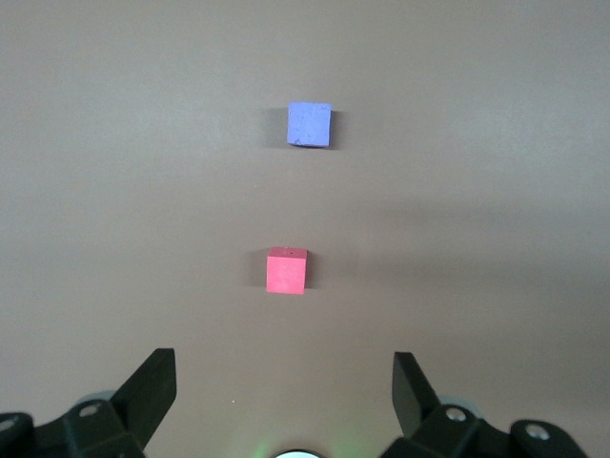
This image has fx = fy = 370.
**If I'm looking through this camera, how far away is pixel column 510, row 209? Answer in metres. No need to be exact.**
The camera is 0.61 metres from pixel column 510, row 209.

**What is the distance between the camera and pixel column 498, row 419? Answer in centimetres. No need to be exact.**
Pixel column 498, row 419 sits about 69 centimetres away.

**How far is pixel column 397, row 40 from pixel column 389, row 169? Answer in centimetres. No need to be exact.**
~20 centimetres

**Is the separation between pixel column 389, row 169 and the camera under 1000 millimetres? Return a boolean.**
true

